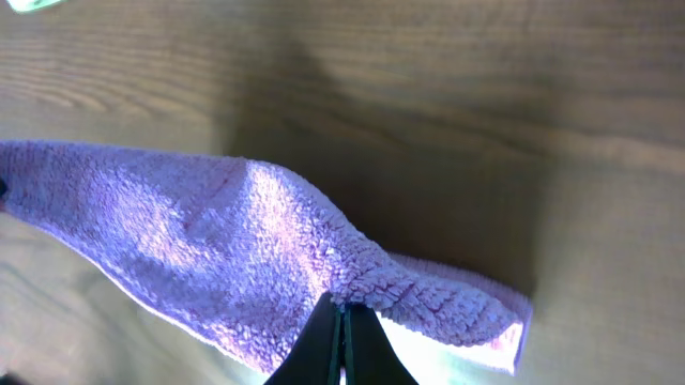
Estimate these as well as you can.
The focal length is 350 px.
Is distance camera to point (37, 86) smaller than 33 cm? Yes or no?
no

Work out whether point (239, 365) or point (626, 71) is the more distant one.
point (239, 365)

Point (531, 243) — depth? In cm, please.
23.5

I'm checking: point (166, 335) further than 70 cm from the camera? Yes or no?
no

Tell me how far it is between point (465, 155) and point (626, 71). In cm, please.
10.7

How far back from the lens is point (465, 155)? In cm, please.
25.0

